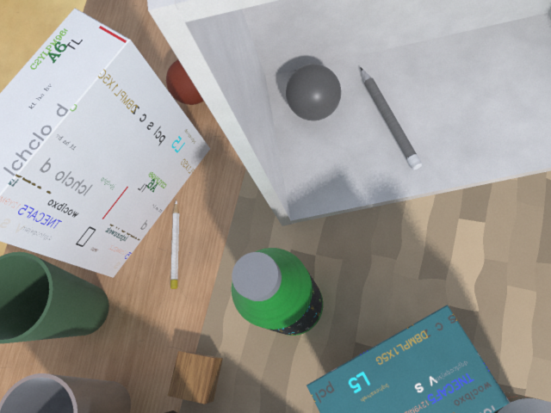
Measured from the camera, the bottle at (276, 292) is 32.3 centimeters away.
Comparing the pencil at (175, 248) with the box at (73, 152), the nearer to the camera is the box.
The point at (311, 146) has a depth from the camera of 50.7 centimeters.
From where the picture was taken, the marker at (391, 121) is about 48.8 centimeters away.
The direct distance between the bottle at (276, 292) and the box at (73, 152) works out to 18.7 centimeters.
Between the marker at (391, 121) and the pencil at (175, 248), the distance is 25.7 centimeters.
